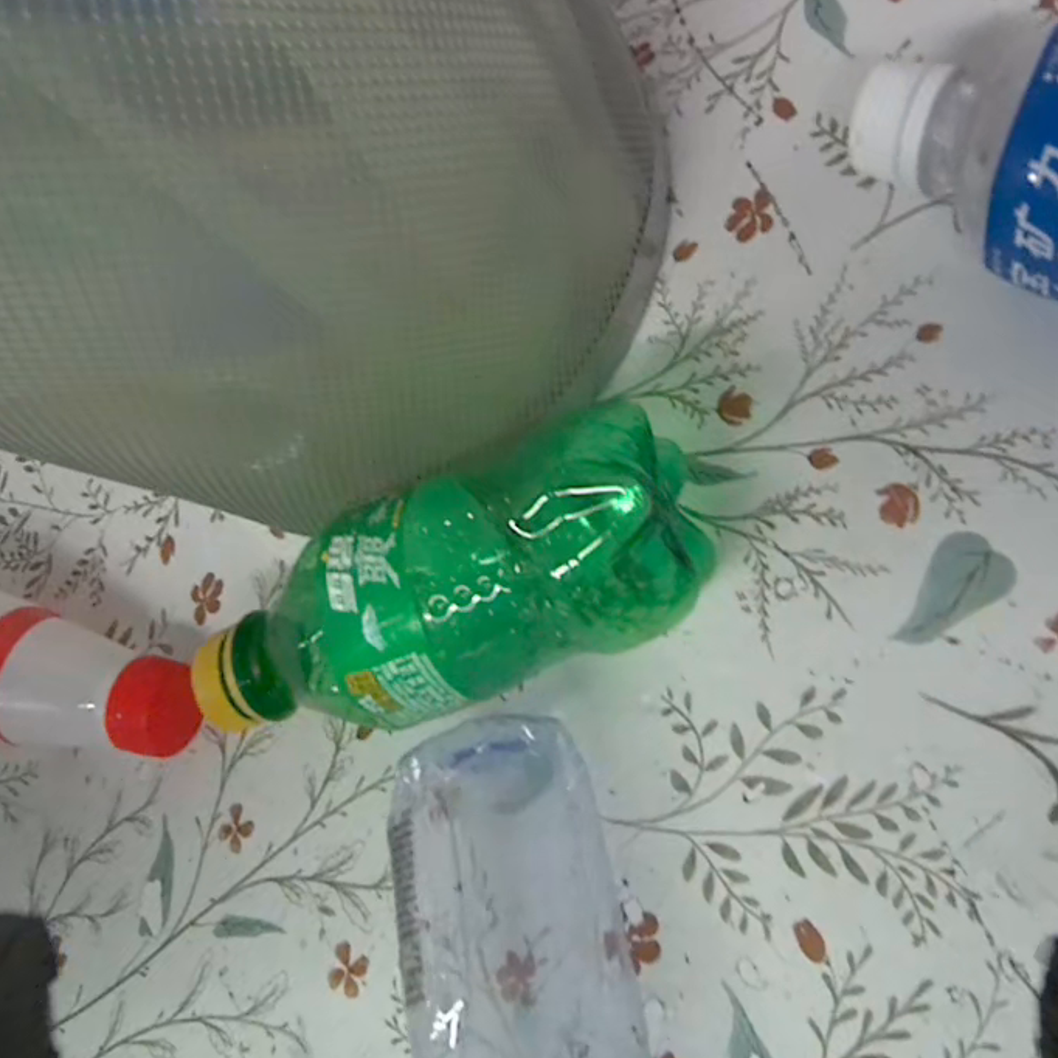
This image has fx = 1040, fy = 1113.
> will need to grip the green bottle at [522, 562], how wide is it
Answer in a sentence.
A grasp on the green bottle at [522, 562] requires a jaw opening of about 5.8 centimeters.
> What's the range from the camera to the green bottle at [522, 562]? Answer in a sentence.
The range from the camera to the green bottle at [522, 562] is 27.5 centimeters.
